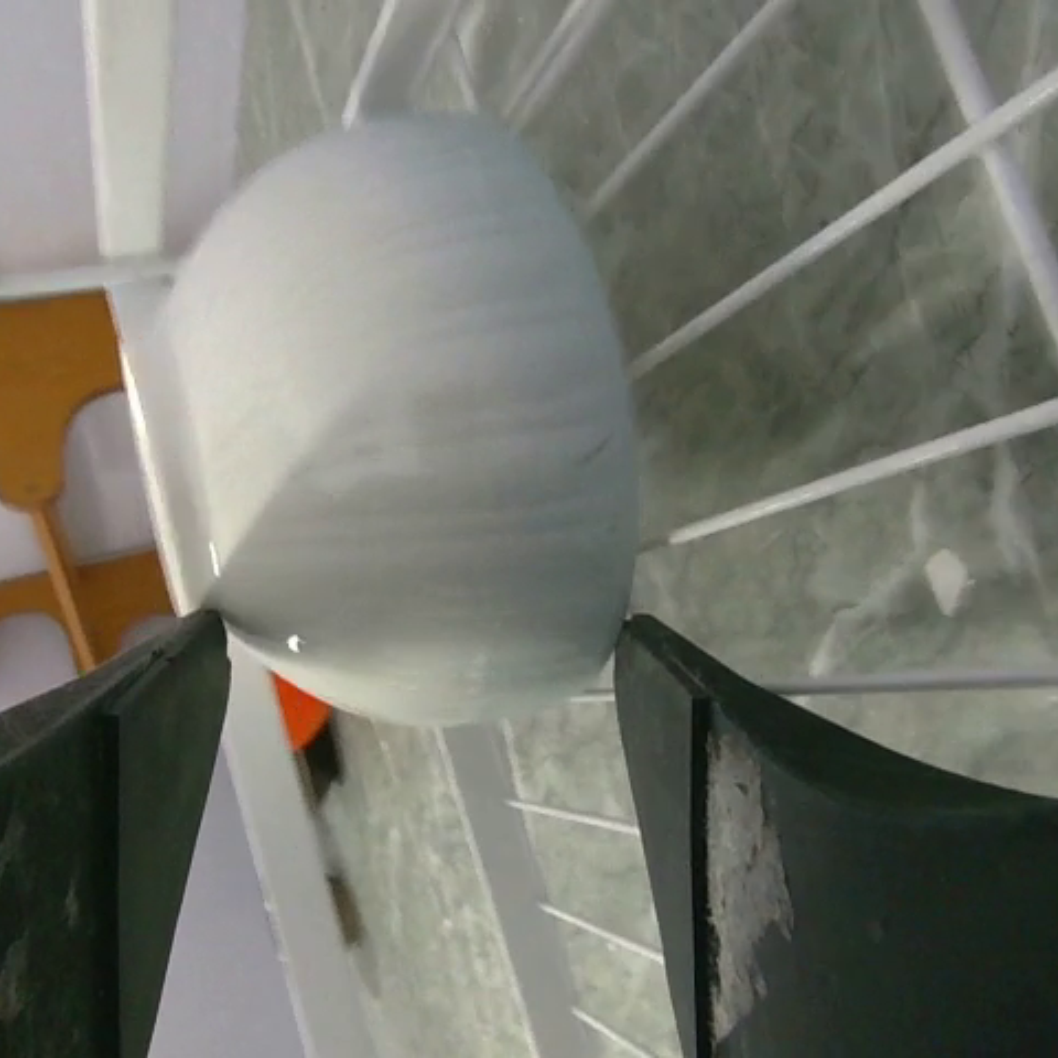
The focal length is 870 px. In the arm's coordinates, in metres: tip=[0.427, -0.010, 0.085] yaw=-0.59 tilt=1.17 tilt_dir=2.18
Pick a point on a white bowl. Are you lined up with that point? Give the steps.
White bowl: at (391, 342)
Going straight down, the gripper lands at: (437, 620)
Error right in the image ≈ -0.004 m
Error up in the image ≈ 0.049 m
Image right, in the arm's axes = (cos(yaw), sin(yaw)) = (cos(-0.59), sin(-0.59)) = (0.831, -0.556)
Image up, in the arm's axes = (-sin(yaw), cos(yaw)) = (0.556, 0.831)
Move = error right × image right + error up × image up = -0.004 × (0.831, -0.556) + 0.049 × (0.556, 0.831) = (0.024, 0.043) m
New position = tip + move = (0.427, -0.010) + (0.024, 0.043) = (0.451, 0.033) m
Length of the move = √(0.024² + 0.043²) = 0.049 m
Lined up (within 0.02 m)? 0.049 ≥ 0.02, so no
